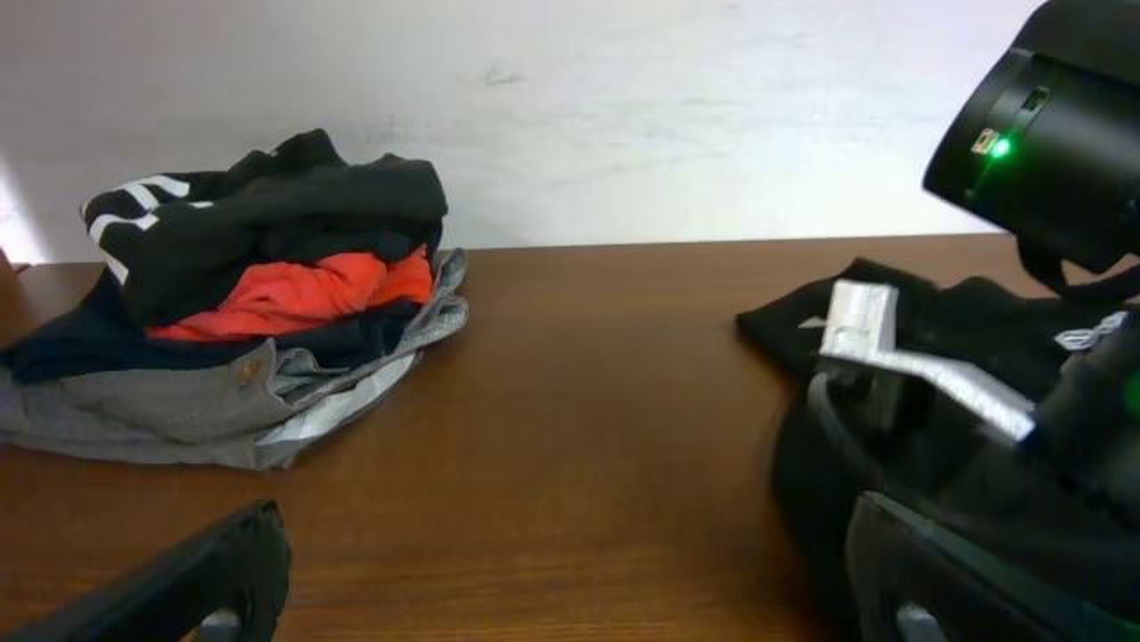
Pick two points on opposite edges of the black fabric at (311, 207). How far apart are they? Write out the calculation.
Real size ~ 21.5 cm
Edge pixels: (108, 265), (434, 173)
Size in pixels = sqrt((434 - 108)**2 + (265 - 173)**2) = 339 px
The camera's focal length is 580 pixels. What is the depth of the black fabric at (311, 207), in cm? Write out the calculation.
Depth = focal length * real size / size in pixels = 580 * 21.5 / 339 = 36.8 cm
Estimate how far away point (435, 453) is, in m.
0.35
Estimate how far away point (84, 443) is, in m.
0.35
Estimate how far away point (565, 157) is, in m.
0.58
